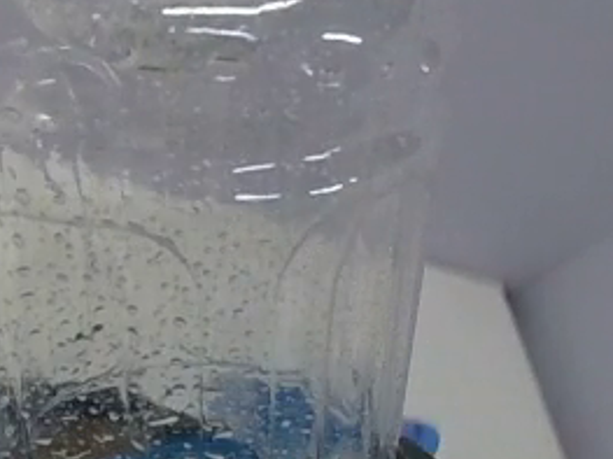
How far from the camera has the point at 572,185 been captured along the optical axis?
0.907m

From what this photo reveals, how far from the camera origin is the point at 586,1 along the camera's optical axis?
2.362ft

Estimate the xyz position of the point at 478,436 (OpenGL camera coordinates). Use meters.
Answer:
(0.167, -0.201, -0.888)

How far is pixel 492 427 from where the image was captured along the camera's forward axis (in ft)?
2.991

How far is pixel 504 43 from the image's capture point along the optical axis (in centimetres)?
73.5

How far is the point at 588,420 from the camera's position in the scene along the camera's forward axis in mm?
960

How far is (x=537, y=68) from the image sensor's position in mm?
767

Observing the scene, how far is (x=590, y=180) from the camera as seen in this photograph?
91.1 cm

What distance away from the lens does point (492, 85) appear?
770 mm

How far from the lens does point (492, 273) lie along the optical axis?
3.320 ft
